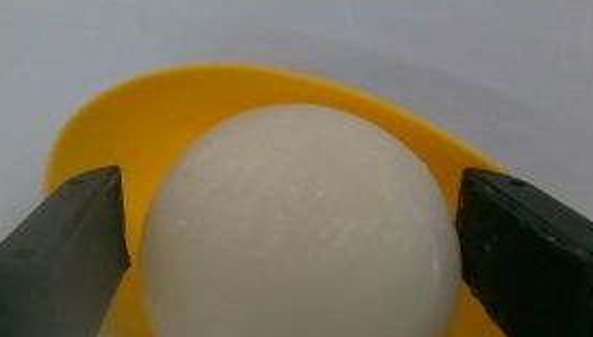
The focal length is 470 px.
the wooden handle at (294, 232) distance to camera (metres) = not in frame
the spot at (163, 266) → the spot at (29, 288) length (metres) = 0.021
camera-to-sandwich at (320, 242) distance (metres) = can't see any sandwich
